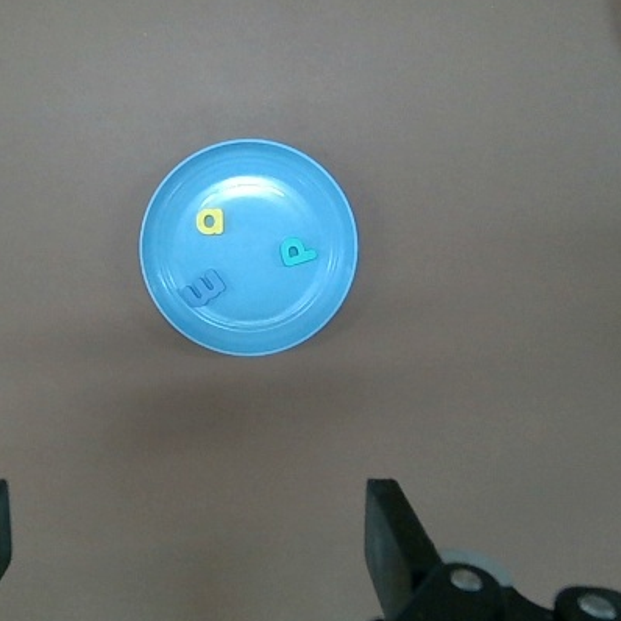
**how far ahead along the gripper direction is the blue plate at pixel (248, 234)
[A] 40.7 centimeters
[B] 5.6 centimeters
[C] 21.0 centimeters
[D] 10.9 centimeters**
A

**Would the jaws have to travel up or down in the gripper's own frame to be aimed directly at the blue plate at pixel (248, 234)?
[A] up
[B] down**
A

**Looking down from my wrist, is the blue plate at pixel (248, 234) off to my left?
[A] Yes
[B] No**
B

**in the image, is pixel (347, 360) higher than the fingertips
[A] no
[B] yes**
B

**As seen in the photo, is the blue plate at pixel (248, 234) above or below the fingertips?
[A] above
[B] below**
A

